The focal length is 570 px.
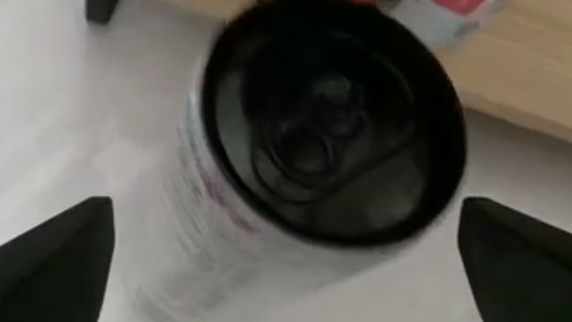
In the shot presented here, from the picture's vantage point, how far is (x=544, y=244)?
0.287 ft

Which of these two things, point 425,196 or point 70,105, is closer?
point 425,196

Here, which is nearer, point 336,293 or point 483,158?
point 336,293

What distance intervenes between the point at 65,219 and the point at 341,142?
5.1 cm

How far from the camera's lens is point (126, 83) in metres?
0.267

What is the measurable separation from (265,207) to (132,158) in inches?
6.75

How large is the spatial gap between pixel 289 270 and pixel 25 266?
0.053m

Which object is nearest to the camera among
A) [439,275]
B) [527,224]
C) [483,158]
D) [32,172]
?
[527,224]

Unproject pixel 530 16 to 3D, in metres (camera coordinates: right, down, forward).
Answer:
(0.129, -0.077, 0.307)

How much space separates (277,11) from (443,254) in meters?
0.212

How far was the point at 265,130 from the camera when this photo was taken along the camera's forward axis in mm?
103

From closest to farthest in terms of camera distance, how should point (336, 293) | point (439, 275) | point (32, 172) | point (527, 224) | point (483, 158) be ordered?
point (527, 224) < point (32, 172) < point (336, 293) < point (439, 275) < point (483, 158)

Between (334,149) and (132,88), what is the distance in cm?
18.3

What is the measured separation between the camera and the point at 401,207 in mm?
104

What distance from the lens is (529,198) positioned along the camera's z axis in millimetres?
322

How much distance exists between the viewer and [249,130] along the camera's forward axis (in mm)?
102

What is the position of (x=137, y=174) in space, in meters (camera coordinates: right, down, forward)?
(-0.068, 0.006, 0.253)

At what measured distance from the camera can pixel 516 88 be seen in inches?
11.23

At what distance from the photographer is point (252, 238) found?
0.340 feet

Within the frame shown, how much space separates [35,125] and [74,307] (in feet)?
0.597

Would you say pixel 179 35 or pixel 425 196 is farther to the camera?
pixel 179 35

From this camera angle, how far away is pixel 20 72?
0.822 ft

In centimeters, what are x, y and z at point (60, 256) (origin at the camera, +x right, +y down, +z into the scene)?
(-3.2, 1.4, 7.9)
